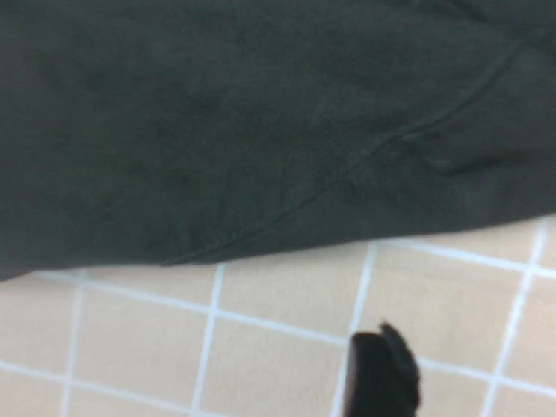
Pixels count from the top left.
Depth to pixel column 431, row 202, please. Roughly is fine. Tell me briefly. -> Somewhere near 0.22m.
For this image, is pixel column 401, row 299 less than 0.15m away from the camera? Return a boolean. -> False
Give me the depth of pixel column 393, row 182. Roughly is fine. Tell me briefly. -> About 0.22m from the camera.
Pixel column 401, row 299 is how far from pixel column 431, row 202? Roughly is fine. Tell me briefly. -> It comes to 0.03m.
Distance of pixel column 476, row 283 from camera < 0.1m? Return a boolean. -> False
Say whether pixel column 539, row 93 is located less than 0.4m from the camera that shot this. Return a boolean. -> True
